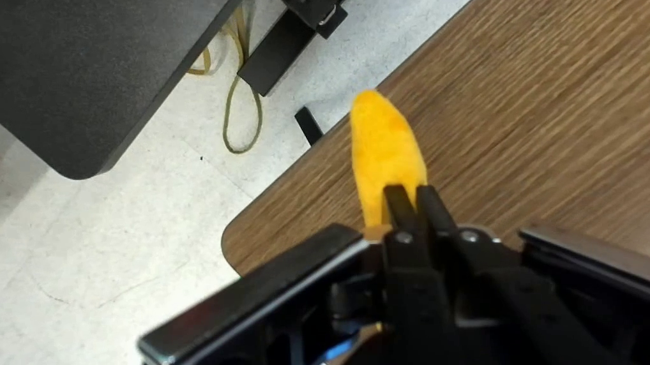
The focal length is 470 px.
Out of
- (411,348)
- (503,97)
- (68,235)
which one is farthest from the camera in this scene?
(68,235)

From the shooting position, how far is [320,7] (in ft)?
0.877

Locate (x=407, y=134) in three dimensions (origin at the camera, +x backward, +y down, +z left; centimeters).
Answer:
(-18.3, -1.9, -3.2)

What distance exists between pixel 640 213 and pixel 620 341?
159 millimetres

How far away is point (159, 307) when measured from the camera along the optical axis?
3.359 ft

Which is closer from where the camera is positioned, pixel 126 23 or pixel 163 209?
pixel 126 23

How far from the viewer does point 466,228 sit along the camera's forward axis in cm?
13.2

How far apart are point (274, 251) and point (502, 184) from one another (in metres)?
0.123

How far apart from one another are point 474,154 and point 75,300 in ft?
3.444

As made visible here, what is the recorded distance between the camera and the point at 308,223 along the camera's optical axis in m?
0.246

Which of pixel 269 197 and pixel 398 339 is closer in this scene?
pixel 398 339

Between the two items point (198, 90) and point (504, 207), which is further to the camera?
point (198, 90)

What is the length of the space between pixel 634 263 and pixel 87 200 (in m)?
1.044

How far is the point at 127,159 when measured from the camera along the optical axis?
3.152 feet

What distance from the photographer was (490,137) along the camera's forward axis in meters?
0.231

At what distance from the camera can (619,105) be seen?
22.4 centimetres

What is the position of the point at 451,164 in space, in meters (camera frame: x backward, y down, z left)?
(-0.235, -0.009, -0.064)

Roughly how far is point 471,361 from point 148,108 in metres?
0.210

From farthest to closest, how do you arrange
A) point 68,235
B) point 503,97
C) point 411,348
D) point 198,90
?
point 68,235, point 198,90, point 503,97, point 411,348

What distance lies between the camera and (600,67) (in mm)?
221

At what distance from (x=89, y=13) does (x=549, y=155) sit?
9.49 inches

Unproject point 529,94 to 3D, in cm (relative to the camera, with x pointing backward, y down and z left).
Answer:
(-22.6, -4.3, -10.0)

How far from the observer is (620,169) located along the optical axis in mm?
229
